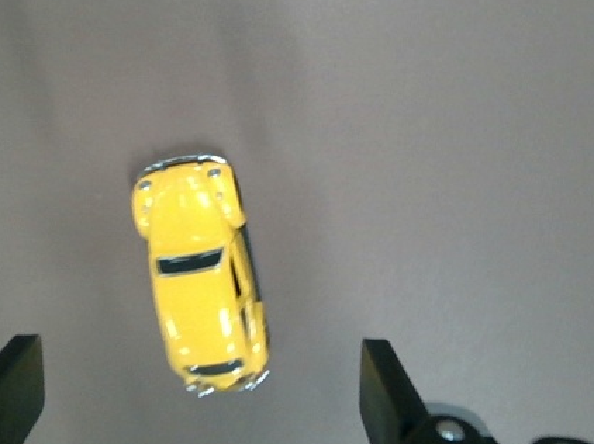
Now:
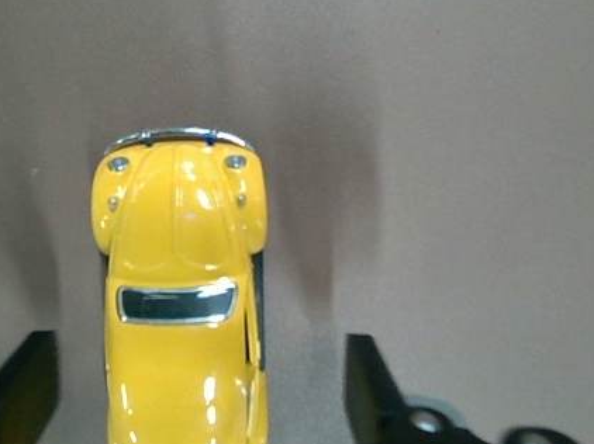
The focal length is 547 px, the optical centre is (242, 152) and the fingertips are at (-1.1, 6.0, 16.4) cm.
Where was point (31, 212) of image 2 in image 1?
[95, 220]
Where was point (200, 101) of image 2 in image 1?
[191, 137]
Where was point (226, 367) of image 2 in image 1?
[224, 296]
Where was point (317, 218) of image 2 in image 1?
[277, 199]
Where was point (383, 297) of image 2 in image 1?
[326, 242]
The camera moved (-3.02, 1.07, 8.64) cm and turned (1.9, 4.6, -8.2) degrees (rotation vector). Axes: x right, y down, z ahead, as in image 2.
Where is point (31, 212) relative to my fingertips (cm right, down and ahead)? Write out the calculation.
Same point in image 1: (95, 220)
Lens distortion: small
Corrected for the turn = (95, 220) rotated by (-1.9, -4.6, 8.2) degrees = (36, 215)
Disparity in x = 36 − 31 = 5 px, too small to triangulate
Depth ≈ 15.7 cm
Right of the camera = (x − centre x) × depth ÷ focal length = (31 − 242) × 15.7 ÷ 547 = -6.1 cm
Down from the camera = (y − centre y) × depth ÷ focal length = (212 − 152) × 15.7 ÷ 547 = 1.7 cm
Offset = (right, down, depth) − fingertips = (-6.1, 1.7, 15.7) − (-1.1, 6.0, 16.4) = (-5.0, -4.3, -0.7) cm
Is that point where the fingertips would close? no
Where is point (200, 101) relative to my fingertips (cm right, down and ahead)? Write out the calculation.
Same point in image 1: (191, 137)
Lens distortion: small
Corrected for the turn = (191, 137) rotated by (-1.9, -4.6, 8.2) degrees = (148, 145)
Disparity in x = 148 − 200 = -52 px
Pixels from centre = 148 − 242 = -94 px
Depth = (focal length × move right − pixels from centre × move ahead) ÷ disparity = (547 × (-3.02) − (-94) × 8.64) ÷ (-52) = (-1651.94 − (-812.16)) ÷ (-52) = -839.78 ÷ (-52) = 16.1 cm
Right of the camera = (x − centre x) × depth ÷ focal length = (200 − 242) × 16.1 ÷ 547 = -1.2 cm
Down from the camera = (y − centre y) × depth ÷ focal length = (101 − 152) × 16.1 ÷ 547 = -1.5 cm
Offset = (right, down, depth) − fingertips = (-1.2, -1.5, 16.1) − (-1.1, 6.0, 16.4) = (-0.1, -7.5, -0.3) cm
Is that point where the fingertips would close? no
